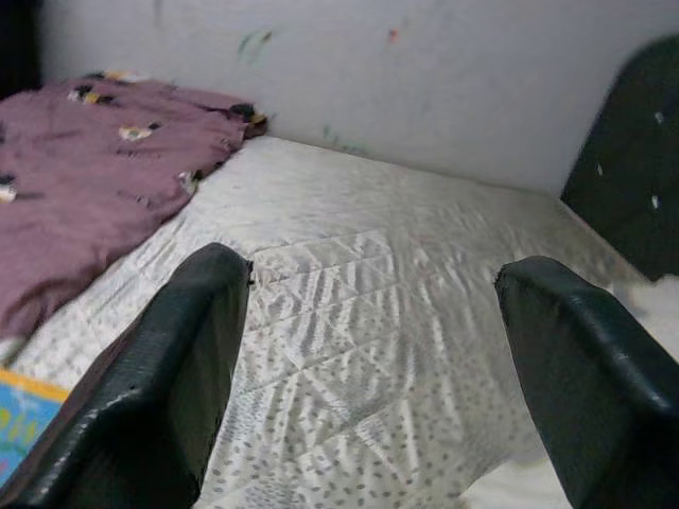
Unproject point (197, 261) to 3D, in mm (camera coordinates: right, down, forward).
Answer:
(-28, 2, 84)

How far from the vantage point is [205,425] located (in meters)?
0.074

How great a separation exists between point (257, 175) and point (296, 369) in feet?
2.291

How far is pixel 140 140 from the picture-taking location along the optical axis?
1.098 meters

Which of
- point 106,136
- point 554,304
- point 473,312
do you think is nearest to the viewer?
point 554,304

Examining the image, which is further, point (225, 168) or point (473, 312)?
point (225, 168)

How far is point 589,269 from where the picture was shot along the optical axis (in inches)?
41.28

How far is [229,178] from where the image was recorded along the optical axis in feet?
3.556

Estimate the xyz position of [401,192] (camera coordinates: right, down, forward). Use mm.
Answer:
(177, -166, 1261)

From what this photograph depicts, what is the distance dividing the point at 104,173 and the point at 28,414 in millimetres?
609

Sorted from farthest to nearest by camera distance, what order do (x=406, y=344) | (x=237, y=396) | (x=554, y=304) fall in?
(x=406, y=344) > (x=237, y=396) > (x=554, y=304)

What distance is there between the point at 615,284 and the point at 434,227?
1.412 feet

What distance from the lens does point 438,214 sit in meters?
1.166

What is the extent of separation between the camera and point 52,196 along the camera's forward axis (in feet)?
2.599

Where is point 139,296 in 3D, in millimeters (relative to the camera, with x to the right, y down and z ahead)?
(-292, 68, 632)

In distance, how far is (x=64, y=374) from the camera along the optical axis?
0.489 m

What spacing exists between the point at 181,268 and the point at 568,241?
127.7cm

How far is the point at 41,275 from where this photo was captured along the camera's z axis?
1.892 feet

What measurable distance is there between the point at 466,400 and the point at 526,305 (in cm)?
54.3

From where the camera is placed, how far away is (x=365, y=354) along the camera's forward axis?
2.025 feet

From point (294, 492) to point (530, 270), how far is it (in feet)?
1.357

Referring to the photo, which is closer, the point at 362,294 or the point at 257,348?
the point at 257,348
